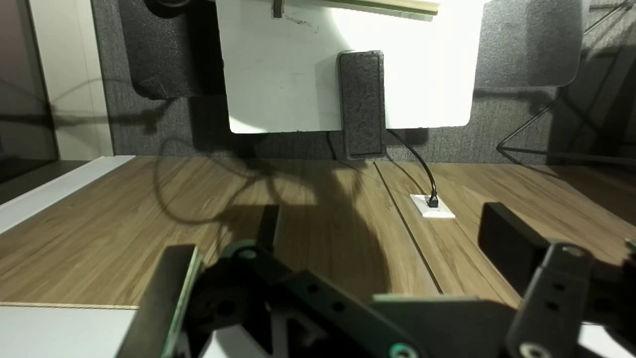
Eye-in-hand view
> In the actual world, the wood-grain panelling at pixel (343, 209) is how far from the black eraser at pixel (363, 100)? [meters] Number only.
0.59
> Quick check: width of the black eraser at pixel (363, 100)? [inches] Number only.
2
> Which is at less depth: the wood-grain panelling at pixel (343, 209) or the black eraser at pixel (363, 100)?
black eraser
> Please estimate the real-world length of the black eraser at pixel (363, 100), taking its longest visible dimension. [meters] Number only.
0.13
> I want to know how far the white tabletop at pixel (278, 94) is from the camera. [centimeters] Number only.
45
